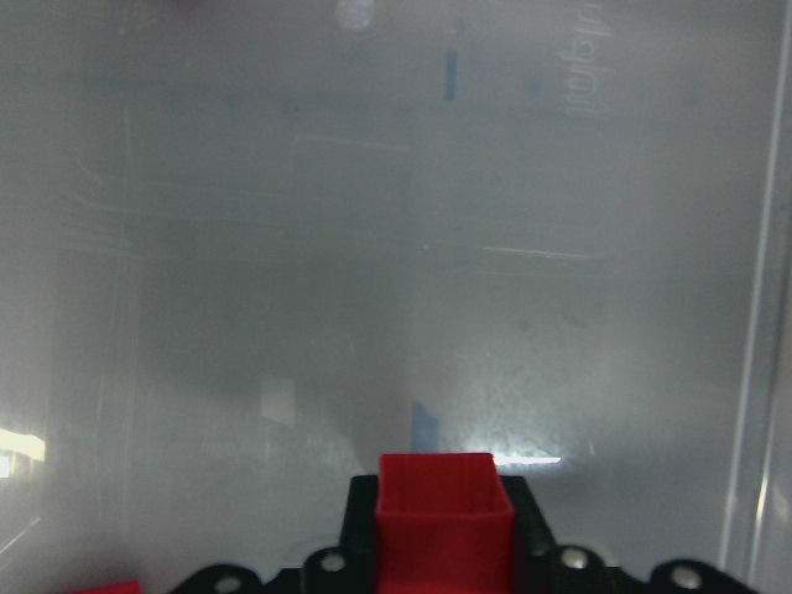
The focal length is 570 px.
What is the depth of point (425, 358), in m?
0.204
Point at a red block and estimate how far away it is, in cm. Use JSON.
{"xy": [443, 506], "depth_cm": 14.2}
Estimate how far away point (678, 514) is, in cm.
21.7
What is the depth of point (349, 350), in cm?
20.1
